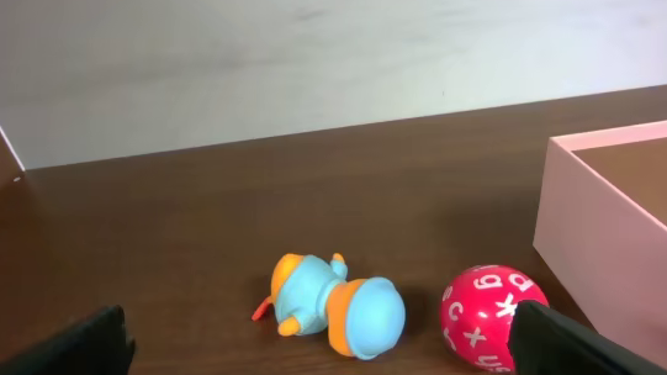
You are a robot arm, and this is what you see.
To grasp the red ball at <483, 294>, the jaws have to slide right.
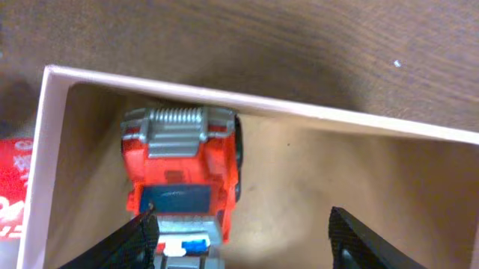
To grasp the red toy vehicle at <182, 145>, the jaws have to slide left.
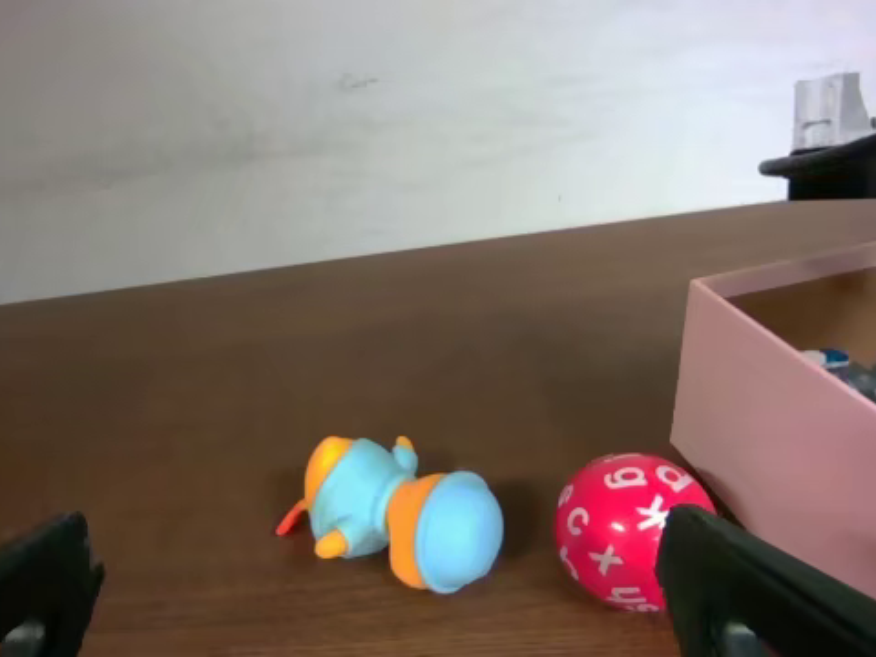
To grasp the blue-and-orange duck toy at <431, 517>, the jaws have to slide right.
